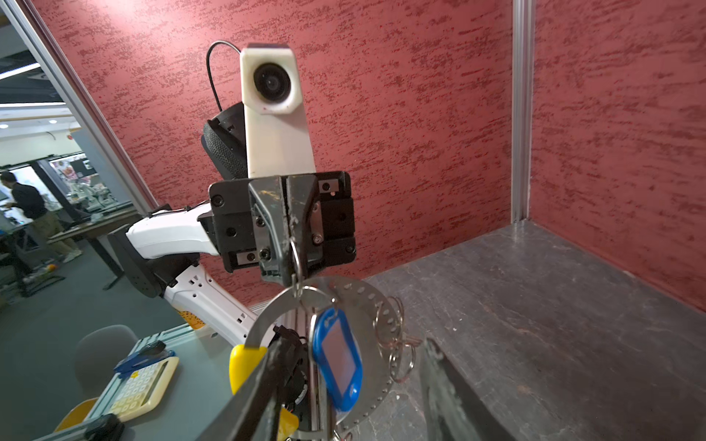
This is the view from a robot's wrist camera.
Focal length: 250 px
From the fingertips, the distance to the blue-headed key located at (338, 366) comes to 0.007 m.
